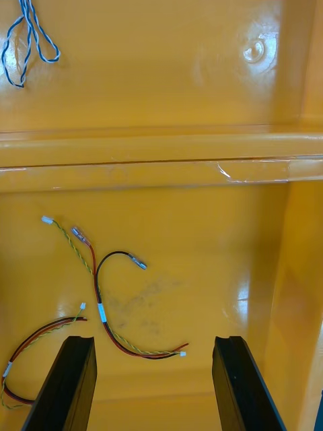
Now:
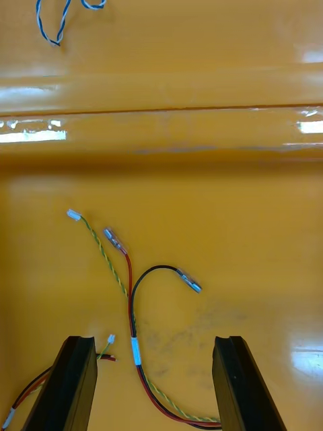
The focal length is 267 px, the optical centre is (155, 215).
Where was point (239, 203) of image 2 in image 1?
[171, 205]
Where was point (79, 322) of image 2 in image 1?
[57, 296]
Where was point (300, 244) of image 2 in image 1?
[214, 231]
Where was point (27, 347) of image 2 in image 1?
[17, 317]
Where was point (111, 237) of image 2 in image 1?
[77, 234]
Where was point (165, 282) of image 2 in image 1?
[120, 263]
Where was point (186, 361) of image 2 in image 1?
[139, 316]
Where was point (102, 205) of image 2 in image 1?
[69, 210]
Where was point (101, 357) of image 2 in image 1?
[76, 319]
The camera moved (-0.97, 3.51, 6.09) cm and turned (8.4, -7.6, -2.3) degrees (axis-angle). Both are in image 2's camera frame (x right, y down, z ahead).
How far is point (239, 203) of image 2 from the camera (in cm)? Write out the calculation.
Match in image 1: (171, 205)
Lens distortion: small
Corrected for the turn = (171, 205) rotated by (-8.4, 7.6, 2.3) degrees = (207, 246)
Shift in y = 246 - 203 = 43 px
Pixels from centre = 246 - 215 = 31 px
Depth = (focal length · move down - pixels from centre · move ahead) / shift = (267 · 3.51 - 31 · 6.09) / 43 = (937.17 - 188.79) / 43 = 748.38 / 43 = 17.4 cm
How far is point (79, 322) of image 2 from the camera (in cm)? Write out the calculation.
Match in image 1: (57, 296)
Lens distortion: small
Corrected for the turn = (57, 296) rotated by (-8.4, 7.6, 2.3) degrees = (87, 333)
Shift in y = 333 - 322 = 11 px
Pixels from centre = 333 - 215 = 118 px
Depth = (focal length · move down - pixels from centre · move ahead) / shift = (267 · 3.51 - 118 · 6.09) / 11 = (937.17 - 718.62) / 11 = 218.55 / 11 = 19.9 cm
